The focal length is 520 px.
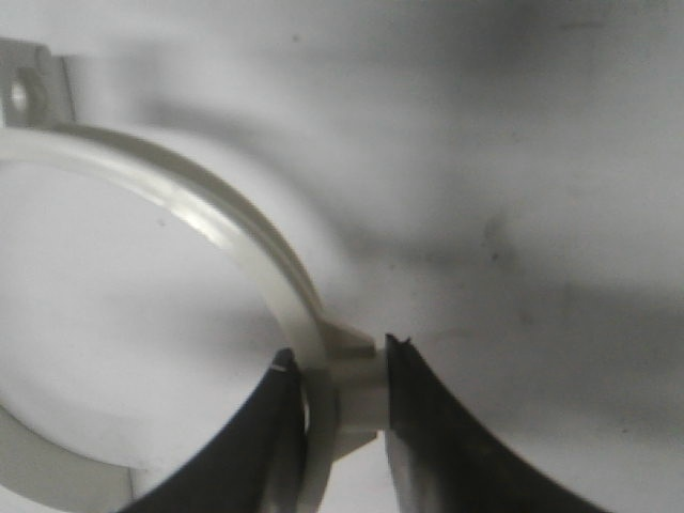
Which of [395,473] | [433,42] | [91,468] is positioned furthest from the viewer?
[91,468]

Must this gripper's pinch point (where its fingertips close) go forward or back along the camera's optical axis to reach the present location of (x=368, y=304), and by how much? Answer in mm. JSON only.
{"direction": "forward", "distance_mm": 34}

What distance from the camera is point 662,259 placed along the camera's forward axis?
5.38 inches

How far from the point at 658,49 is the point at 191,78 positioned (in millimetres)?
112

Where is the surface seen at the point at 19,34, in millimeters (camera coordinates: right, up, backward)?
(-83, 54, -138)

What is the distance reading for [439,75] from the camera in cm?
12.9

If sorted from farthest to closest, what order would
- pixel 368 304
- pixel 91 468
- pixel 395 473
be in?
1. pixel 91 468
2. pixel 368 304
3. pixel 395 473

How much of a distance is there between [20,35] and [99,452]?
130 mm

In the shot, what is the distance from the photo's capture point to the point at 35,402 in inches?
6.92

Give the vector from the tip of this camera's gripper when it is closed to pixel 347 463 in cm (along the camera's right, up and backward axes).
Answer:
(0.0, -3.8, -5.3)

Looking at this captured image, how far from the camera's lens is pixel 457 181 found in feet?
0.45

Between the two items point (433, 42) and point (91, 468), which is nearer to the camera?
point (433, 42)

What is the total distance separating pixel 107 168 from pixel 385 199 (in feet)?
0.23

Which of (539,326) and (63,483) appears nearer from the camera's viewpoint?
(539,326)

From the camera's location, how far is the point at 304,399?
103 mm

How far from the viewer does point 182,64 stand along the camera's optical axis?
0.14 meters

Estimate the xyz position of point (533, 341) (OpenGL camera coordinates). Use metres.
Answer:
(0.055, -0.027, -0.148)

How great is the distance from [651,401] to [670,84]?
0.09 metres

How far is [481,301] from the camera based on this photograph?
0.15 m

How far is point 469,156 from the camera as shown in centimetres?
13.4

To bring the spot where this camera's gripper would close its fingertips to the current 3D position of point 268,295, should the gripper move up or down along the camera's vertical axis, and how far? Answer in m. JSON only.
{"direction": "up", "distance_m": 0.022}

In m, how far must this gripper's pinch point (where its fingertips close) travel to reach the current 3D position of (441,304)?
0.04

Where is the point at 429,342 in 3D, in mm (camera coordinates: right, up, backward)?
(26, -28, -152)

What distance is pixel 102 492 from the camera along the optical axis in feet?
0.56

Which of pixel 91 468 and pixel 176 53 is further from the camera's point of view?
pixel 91 468

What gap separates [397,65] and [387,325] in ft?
0.23

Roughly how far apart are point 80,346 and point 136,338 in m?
0.02
